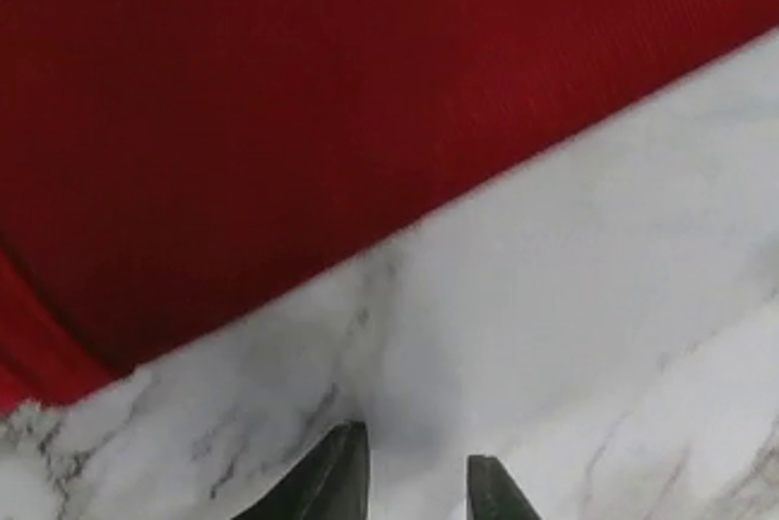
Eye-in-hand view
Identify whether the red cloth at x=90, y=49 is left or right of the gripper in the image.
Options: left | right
left

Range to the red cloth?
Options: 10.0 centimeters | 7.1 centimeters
10.0 centimeters

